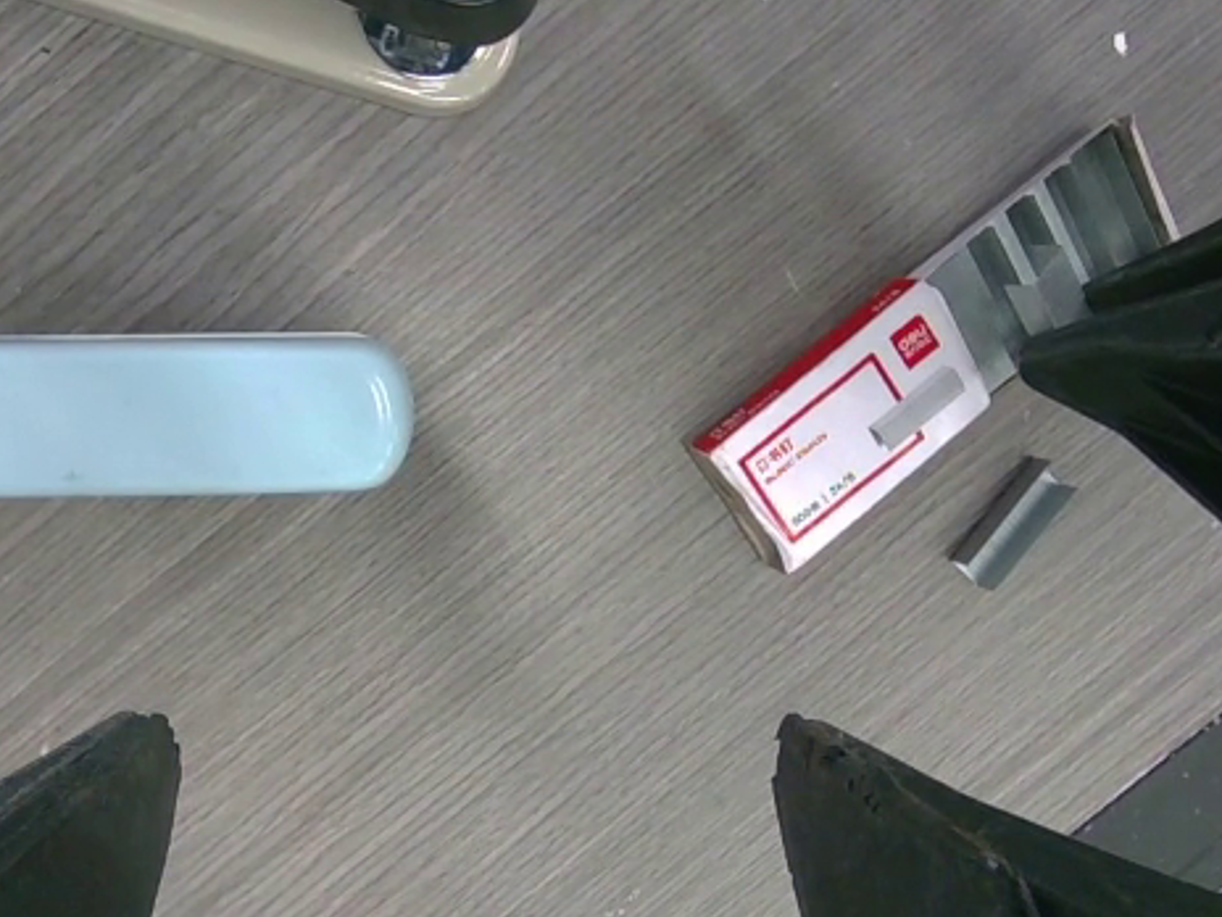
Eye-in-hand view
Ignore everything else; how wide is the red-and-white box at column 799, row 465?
approx. 40 mm
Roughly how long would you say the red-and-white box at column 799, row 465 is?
approx. 70 mm
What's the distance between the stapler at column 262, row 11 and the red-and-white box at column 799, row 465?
approx. 156 mm
